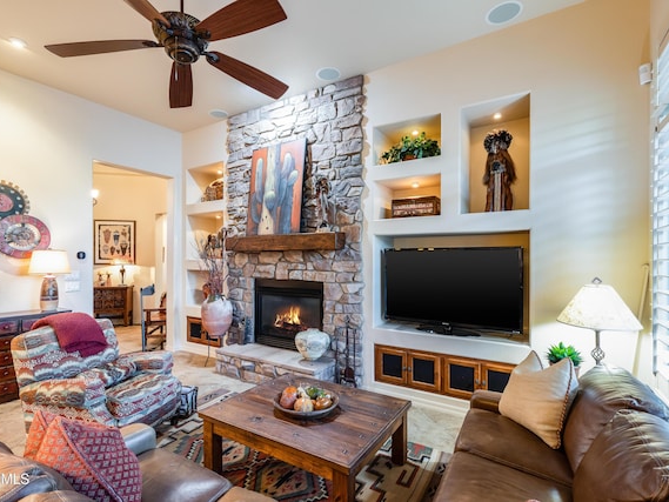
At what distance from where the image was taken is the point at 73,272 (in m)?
4.12

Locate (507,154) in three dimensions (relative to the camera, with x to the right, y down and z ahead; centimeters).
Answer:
(168, -94, 337)

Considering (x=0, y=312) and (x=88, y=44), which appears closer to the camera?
(x=88, y=44)

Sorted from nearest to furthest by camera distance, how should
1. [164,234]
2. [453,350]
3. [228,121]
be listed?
[453,350] → [228,121] → [164,234]

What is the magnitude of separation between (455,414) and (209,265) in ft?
12.0

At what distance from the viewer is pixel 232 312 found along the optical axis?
4.48m

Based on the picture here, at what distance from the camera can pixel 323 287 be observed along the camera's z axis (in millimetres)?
3982

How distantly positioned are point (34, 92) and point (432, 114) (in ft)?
14.9

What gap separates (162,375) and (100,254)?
5.53m

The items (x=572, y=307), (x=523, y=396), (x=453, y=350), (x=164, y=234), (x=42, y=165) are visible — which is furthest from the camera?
(x=164, y=234)

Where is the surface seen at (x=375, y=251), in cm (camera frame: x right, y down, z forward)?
(45, 0, 376)

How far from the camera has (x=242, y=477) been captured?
2.16 metres

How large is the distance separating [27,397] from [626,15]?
5265mm

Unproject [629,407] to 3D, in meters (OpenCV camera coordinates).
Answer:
(1.28, 0.68, 1.53)

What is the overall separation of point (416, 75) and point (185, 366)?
4509 millimetres

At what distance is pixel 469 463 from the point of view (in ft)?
5.44

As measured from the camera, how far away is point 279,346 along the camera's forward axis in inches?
169

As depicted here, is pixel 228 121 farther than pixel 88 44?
Yes

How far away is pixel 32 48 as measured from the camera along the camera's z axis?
3.17 metres

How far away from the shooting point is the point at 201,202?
5.26m

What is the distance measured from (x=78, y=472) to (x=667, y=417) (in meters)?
2.22

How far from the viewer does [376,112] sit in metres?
3.75
